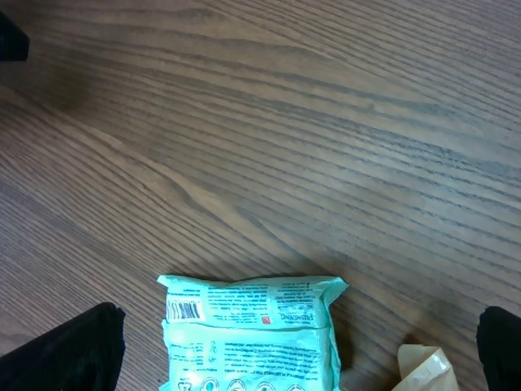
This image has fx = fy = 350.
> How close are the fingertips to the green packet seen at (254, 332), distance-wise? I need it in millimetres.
130 millimetres
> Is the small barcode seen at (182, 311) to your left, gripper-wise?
Yes
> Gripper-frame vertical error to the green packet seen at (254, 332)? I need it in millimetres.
92 millimetres down
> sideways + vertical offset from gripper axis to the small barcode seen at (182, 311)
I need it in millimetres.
83 millimetres left and 92 millimetres down
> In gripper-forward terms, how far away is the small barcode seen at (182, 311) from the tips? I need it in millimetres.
103 millimetres
